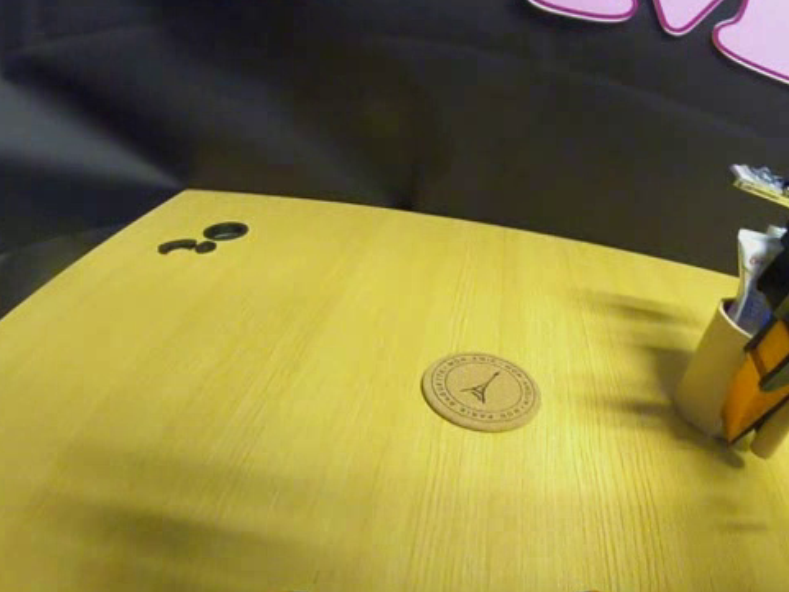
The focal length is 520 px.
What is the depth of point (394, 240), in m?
0.581
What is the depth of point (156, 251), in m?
0.497
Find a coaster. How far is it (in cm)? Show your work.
Position in the image: (476, 387)
Endpoints: (424, 373), (535, 410)
Apparent size = sqrt((535 - 424)^2 + (410 - 373)^2) = 117 px
True size: about 8.9 cm
Distance from the camera = focal length * true size / apparent size = 520 * 8.9 / 117 = 39.6 cm
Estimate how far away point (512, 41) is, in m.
0.444
